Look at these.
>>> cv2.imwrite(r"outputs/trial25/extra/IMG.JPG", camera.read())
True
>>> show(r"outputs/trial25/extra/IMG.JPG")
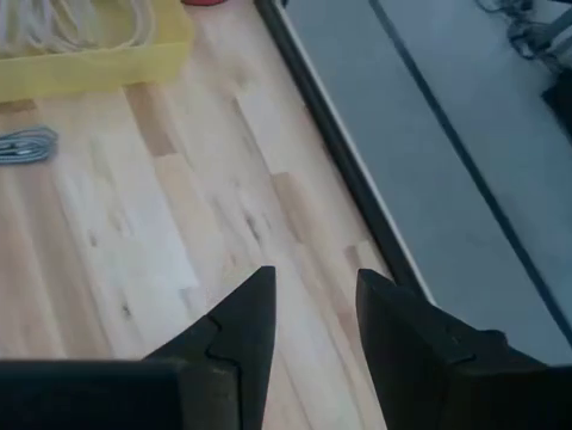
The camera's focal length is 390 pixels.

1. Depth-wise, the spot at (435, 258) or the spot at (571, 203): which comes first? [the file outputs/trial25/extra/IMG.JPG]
The spot at (435, 258).
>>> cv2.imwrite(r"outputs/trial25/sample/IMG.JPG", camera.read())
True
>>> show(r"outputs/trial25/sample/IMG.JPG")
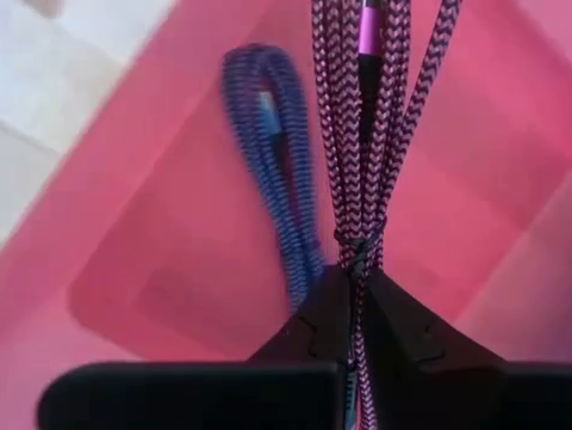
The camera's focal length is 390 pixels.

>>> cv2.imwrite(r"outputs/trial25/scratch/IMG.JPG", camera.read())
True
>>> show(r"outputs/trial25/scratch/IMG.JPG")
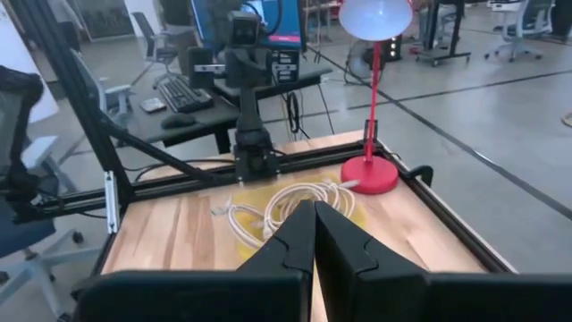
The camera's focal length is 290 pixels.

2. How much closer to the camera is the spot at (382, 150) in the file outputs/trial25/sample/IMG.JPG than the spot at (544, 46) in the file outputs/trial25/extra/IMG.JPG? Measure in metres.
2.59 m.
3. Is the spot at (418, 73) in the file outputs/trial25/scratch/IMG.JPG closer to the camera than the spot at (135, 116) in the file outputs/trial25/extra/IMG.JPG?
No.
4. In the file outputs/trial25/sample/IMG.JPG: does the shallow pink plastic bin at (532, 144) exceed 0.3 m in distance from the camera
No.
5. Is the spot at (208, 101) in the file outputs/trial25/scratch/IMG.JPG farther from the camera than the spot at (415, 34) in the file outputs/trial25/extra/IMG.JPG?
No.
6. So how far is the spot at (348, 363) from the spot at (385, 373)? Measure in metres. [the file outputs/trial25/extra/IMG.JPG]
0.37 m.
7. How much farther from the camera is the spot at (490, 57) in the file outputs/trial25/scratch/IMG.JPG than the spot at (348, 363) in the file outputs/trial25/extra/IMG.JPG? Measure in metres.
4.24 m.
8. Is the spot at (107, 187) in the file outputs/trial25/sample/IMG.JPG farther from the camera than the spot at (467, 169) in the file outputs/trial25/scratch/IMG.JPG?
No.
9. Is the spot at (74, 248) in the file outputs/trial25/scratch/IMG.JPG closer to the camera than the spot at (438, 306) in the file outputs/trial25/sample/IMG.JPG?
No.
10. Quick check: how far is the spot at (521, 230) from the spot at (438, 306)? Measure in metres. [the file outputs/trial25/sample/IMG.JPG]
0.06 m.
